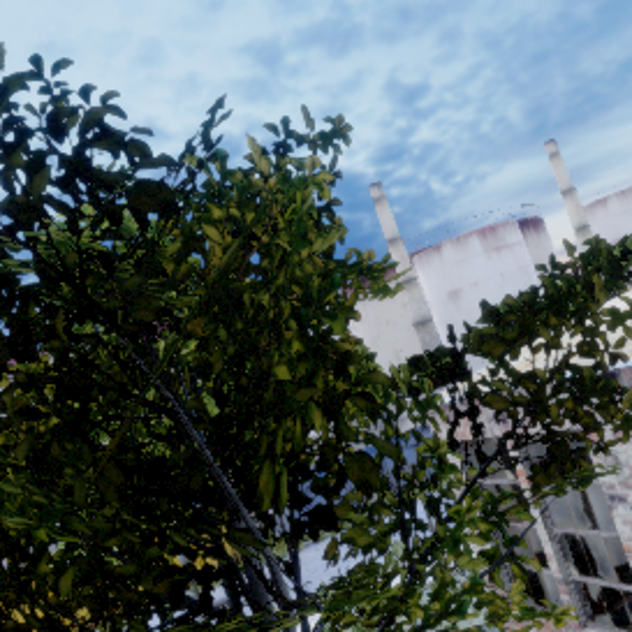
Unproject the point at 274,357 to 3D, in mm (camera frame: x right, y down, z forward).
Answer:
(-185, 209, 3519)

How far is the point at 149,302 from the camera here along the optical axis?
12.9 feet

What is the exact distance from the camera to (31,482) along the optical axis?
10.9 feet

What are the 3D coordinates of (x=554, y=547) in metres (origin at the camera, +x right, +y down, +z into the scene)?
(3.72, 3.62, 11.14)

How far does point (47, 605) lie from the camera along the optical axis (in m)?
4.67

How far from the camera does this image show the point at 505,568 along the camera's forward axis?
12906mm

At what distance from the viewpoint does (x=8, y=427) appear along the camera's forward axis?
612 cm

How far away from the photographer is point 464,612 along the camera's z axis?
4081 mm

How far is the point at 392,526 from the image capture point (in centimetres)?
672

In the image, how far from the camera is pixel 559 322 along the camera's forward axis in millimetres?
6331

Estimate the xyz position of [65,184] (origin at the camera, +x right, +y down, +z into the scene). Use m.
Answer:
(-1.06, -0.55, 3.27)

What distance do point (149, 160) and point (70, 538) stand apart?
64.0 inches

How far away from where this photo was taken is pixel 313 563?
27.1 meters
